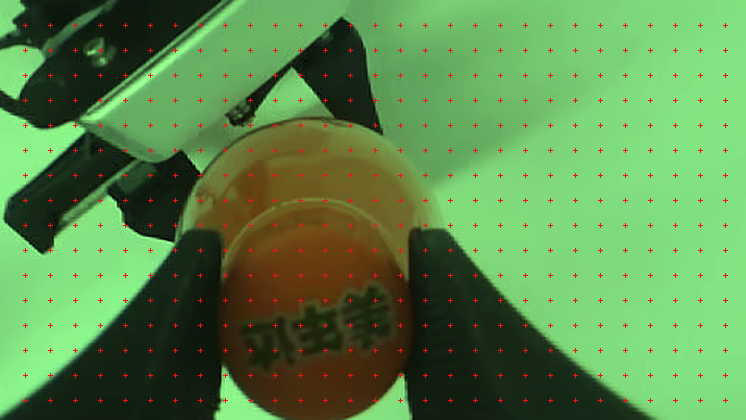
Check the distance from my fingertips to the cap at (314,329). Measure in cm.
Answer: 1.7 centimetres
